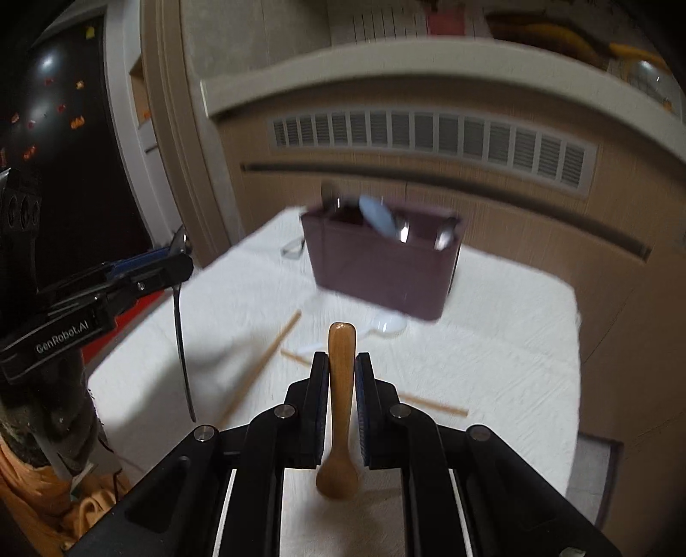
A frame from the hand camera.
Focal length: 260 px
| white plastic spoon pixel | (386, 325) |
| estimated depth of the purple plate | Purple plate not visible. |
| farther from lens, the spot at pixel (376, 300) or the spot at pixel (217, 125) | The spot at pixel (217, 125). |
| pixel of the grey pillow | Grey pillow not visible. |
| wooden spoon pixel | (339, 385) |
